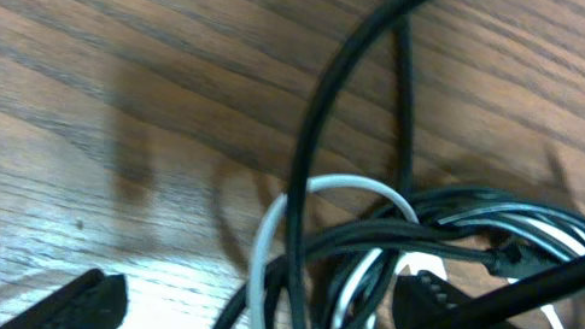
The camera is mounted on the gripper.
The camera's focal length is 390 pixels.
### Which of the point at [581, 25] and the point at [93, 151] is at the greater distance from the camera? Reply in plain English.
The point at [581, 25] is deeper.

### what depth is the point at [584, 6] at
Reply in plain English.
It's 0.151 meters away.

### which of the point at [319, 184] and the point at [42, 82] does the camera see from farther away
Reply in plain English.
The point at [319, 184].

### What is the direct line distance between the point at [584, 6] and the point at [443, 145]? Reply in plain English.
Roughly 0.075 meters.

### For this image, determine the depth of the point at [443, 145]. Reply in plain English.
0.145 meters or so.

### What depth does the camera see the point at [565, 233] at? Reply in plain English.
Roughly 0.145 meters from the viewpoint.

